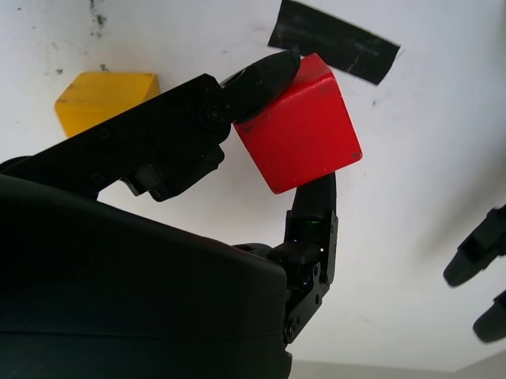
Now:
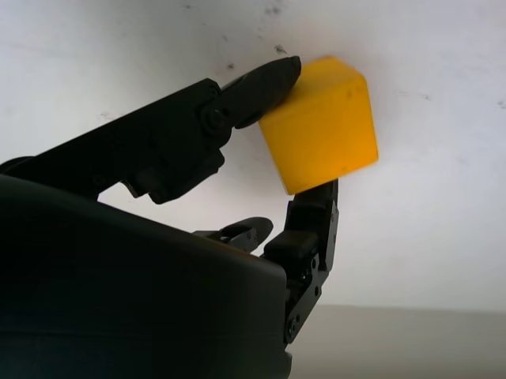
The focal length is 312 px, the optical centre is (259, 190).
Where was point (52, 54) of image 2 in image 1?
out of view
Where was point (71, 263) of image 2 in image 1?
on the gripper
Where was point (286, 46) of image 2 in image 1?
[110, 66]
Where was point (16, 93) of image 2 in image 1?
out of view
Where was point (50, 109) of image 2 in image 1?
out of view
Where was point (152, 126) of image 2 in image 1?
on the gripper
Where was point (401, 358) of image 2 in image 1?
out of view
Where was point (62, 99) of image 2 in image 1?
out of view
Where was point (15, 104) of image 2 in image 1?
out of view
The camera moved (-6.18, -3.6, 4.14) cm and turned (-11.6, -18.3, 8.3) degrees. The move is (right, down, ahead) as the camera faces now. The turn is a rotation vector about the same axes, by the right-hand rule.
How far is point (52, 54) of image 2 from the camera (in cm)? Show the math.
Same point in image 1: out of view, so can't triangulate
Depth by eye: about 18.0 cm
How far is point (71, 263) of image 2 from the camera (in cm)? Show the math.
Same point in image 1: it moves with the camera, so can't triangulate
Depth by eye: about 4.9 cm
